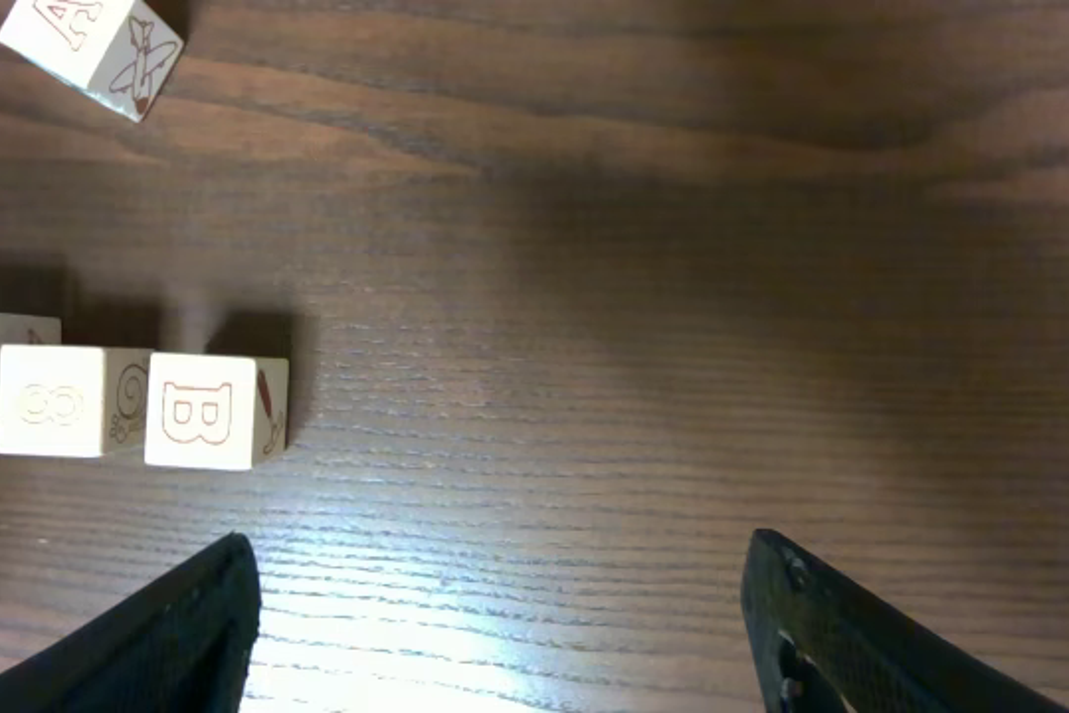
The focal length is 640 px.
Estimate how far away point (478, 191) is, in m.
0.201
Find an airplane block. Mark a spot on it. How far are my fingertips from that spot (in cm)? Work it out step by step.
Where the fingertips would meet: at (487, 590), depth ≈ 9.5 cm
Airplane block: at (70, 387), depth ≈ 17.4 cm
Ahead = object depth - fingertip depth = 17.4 - 9.5 = 7.9 cm
Right of the fingertips ≈ -11.4 cm
Down from the fingertips ≈ -2.6 cm
Straight-line distance = √(ahead² + right² + down²) = √(7.9² + (-11.4)² + (-2.6)²) = 14.1 cm
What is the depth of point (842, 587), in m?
0.074
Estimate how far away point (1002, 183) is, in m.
0.196
